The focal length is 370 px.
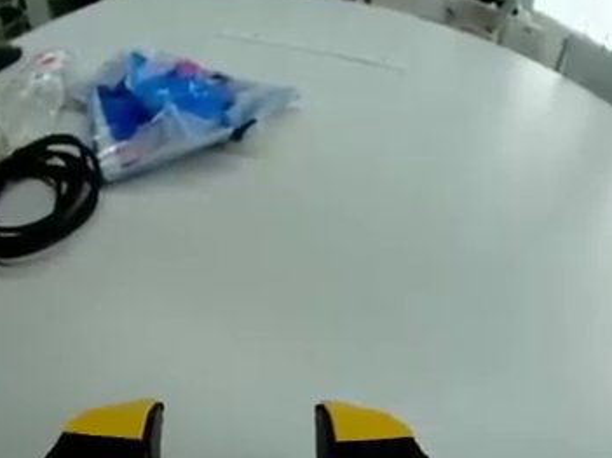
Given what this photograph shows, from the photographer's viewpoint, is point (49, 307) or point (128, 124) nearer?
point (49, 307)

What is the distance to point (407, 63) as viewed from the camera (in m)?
0.533

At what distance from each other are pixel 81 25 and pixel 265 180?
0.619 metres

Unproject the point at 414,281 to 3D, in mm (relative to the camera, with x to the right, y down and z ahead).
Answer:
(68, 32, 222)

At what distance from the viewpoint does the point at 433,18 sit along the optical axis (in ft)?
8.965

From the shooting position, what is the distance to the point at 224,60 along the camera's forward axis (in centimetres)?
43.2

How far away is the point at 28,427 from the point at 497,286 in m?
0.288

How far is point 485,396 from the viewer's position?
0.568 feet

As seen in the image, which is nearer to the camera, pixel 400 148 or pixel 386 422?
pixel 386 422

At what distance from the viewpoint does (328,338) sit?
0.608 feet

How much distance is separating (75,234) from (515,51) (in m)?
3.527

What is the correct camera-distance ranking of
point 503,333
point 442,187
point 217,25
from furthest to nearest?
point 217,25
point 442,187
point 503,333

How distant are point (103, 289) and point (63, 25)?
71.0 cm

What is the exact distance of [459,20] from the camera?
2.713 metres

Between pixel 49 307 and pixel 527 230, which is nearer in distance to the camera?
pixel 49 307

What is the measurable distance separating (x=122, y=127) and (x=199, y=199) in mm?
97

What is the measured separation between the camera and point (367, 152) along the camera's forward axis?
31.7 centimetres

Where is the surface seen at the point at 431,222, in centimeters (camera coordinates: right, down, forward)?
(9.4, -0.5, 26.5)

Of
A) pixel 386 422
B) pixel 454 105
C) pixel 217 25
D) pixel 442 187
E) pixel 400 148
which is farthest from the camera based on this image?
pixel 217 25

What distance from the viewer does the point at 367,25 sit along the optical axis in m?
0.695

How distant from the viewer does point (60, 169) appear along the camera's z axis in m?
0.228

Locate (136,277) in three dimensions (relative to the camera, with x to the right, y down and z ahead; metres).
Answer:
(-0.093, 0.028, 0.189)

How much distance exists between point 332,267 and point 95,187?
0.521ft
